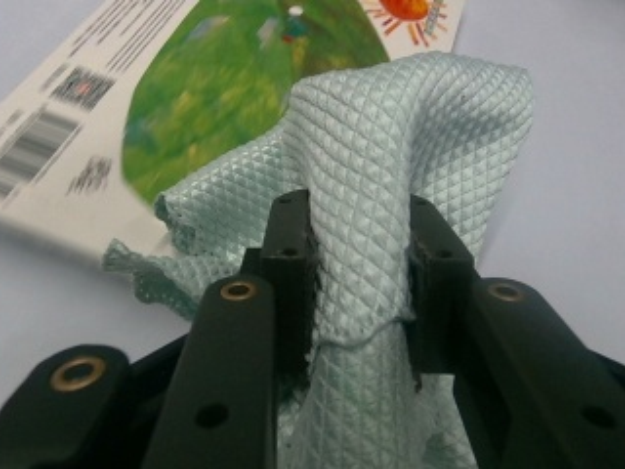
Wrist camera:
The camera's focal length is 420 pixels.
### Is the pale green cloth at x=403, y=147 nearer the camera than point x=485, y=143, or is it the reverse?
pale green cloth at x=403, y=147

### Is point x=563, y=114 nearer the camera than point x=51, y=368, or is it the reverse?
point x=51, y=368

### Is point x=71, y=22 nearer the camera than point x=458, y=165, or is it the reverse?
point x=458, y=165

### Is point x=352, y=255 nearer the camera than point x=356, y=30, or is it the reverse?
point x=352, y=255

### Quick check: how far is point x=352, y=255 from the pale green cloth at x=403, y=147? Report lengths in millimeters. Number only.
25

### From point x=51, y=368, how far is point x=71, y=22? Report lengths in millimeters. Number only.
161

